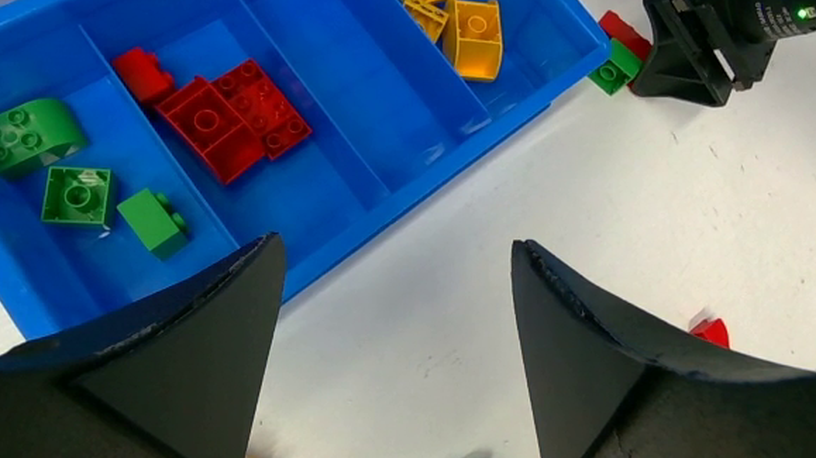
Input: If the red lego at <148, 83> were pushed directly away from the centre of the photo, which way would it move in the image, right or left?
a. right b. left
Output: b
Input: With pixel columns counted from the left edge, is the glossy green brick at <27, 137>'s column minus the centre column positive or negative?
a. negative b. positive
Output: a
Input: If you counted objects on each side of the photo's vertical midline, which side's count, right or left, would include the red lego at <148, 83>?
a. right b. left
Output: b
